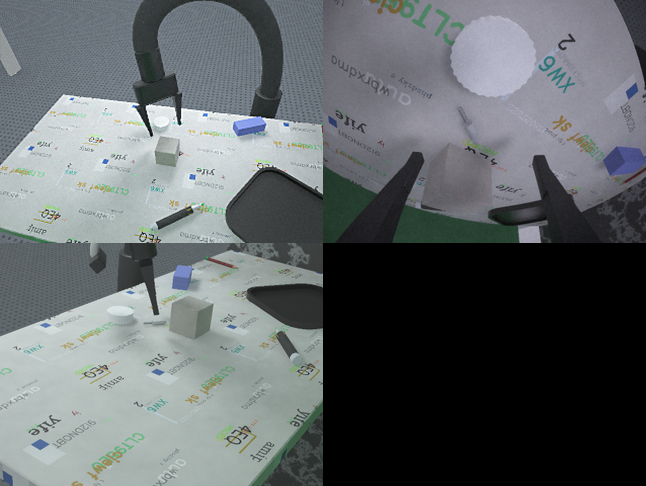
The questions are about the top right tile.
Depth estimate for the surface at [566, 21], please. Its depth is about 8.4 cm.
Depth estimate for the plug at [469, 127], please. Its depth is about 13.9 cm.
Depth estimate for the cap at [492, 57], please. Its depth is about 8.8 cm.
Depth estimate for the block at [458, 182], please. Its depth is about 14.3 cm.
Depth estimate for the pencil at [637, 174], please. Its depth is about 28.1 cm.
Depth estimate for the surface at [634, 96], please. Its depth is about 12.2 cm.
